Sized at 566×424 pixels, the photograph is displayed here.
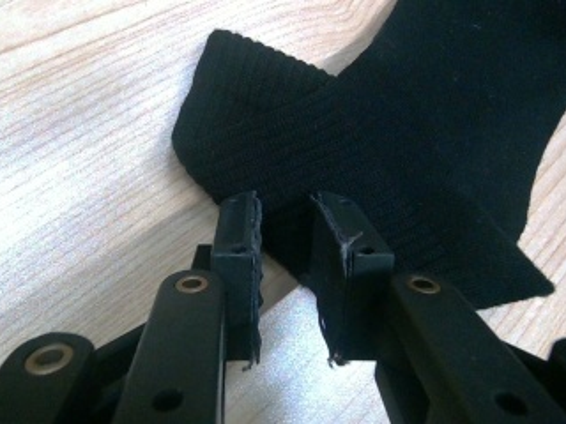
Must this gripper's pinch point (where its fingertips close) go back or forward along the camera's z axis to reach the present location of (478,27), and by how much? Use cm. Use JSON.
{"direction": "forward", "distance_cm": 3.6}

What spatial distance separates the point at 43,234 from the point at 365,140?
91 mm

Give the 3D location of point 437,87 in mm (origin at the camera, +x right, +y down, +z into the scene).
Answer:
(50, -41, 130)

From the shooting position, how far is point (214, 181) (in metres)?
0.099

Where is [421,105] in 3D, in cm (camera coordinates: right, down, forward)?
(4.3, -3.4, 12.4)

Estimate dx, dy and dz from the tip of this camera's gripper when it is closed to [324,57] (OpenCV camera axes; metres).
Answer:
(0.014, -0.061, 0.019)

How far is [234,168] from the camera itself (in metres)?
0.095

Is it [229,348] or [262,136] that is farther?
[262,136]

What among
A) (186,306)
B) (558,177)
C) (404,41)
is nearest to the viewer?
(186,306)

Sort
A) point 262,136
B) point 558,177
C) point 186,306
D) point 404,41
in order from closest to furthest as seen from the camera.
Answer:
1. point 186,306
2. point 262,136
3. point 404,41
4. point 558,177

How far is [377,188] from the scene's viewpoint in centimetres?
10.8

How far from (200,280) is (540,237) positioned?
0.130 metres

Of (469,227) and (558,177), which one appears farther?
(558,177)

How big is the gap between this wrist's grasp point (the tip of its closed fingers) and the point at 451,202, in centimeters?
5.0

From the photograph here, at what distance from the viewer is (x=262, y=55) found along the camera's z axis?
0.347ft

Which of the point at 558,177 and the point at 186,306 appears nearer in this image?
the point at 186,306

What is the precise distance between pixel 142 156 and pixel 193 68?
0.100ft

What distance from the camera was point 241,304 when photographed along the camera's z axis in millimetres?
75

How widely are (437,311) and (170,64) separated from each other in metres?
0.100

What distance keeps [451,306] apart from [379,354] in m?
0.019

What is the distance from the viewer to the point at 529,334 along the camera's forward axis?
135 millimetres

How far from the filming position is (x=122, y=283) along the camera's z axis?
0.099m

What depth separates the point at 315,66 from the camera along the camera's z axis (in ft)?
0.411

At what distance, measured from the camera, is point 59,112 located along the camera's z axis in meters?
0.103

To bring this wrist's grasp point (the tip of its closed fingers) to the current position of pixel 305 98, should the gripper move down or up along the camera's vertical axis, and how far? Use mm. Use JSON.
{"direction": "up", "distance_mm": 39}

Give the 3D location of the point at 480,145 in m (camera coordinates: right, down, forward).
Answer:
(0.064, -0.022, 0.130)
